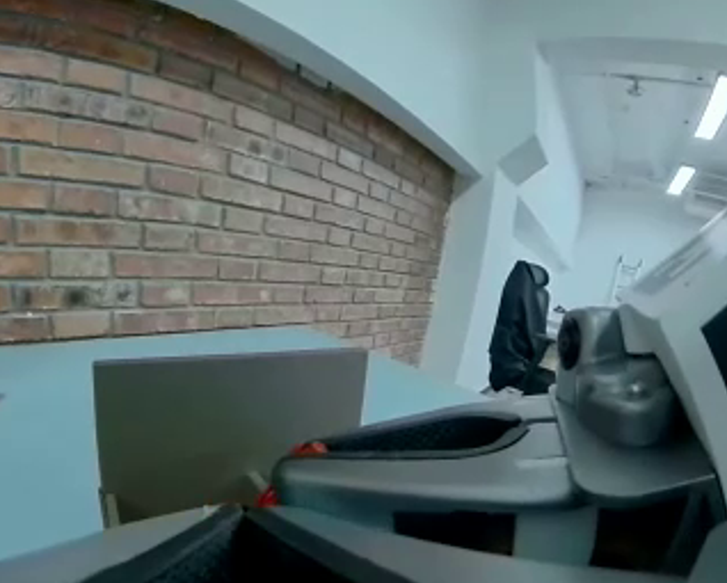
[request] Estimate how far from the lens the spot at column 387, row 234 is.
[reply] It's roughly 48.1 in from the lens.
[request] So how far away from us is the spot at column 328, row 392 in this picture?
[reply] It's about 7.4 in away.
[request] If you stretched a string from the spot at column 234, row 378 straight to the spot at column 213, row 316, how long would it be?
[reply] It's about 24.4 in.
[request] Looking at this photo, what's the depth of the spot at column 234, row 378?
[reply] 5.6 in from the camera.
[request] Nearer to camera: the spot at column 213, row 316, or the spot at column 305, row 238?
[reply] Closer: the spot at column 213, row 316
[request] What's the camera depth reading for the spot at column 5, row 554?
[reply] Maybe 3.8 in.
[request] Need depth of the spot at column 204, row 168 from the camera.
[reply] I'd estimate 24.9 in.
